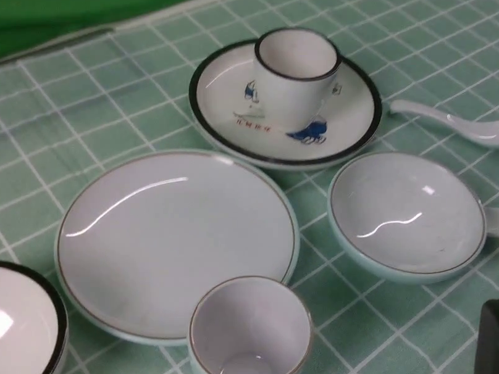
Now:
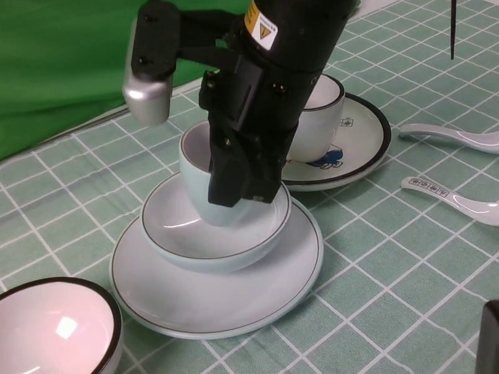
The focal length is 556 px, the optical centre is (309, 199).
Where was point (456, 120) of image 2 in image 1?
[450, 100]
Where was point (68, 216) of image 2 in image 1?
[9, 169]
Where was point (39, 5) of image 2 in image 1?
out of view
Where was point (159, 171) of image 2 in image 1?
[117, 122]
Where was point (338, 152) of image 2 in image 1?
[322, 125]
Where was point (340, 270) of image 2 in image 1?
[315, 268]
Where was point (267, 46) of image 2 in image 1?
moved
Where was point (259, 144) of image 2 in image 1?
moved
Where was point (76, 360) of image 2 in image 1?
[12, 361]
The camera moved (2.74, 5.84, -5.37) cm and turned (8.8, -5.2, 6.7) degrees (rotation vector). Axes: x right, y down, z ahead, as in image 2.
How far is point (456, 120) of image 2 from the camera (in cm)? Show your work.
Match in image 1: (450, 100)
Lens distortion: small
With the camera's turn undone = (450, 100) rotated by (-8.8, 5.2, -6.7) degrees = (494, 166)
Shift in y = 166 − 120 = 46 px
Pixels from centre = 166 − 199 = -33 px
Depth = (focal length × move down − pixels from centre × move ahead) / shift = (556 × 5.84 − (-33) × (-5.37)) / 46 = (3247.04 − 177.21) / 46 = 3069.83 / 46 = 66.7 cm
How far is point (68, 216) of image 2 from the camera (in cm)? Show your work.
Match in image 1: (9, 169)
Lens distortion: small
With the camera's turn undone = (9, 169) rotated by (-8.8, 5.2, -6.7) degrees = (73, 285)
Shift in y = 285 − 216 = 69 px
Pixels from centre = 285 − 199 = 86 px
Depth = (focal length × move down − pixels from centre × move ahead) / shift = (556 × 5.84 − 86 × (-5.37)) / 69 = (3247.04 − (-461.82)) / 69 = 3708.86 / 69 = 53.8 cm
